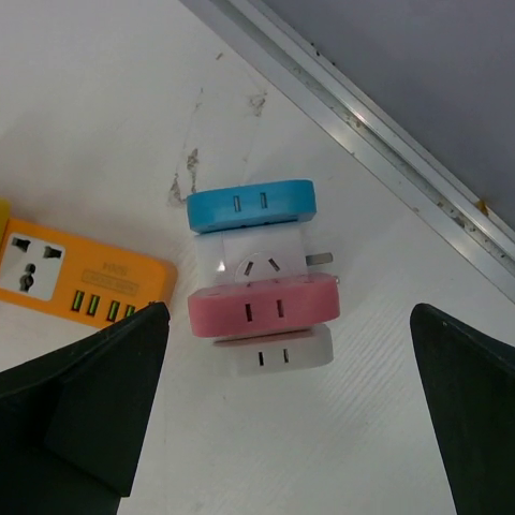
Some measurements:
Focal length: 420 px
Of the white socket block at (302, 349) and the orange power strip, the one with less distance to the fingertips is the white socket block.
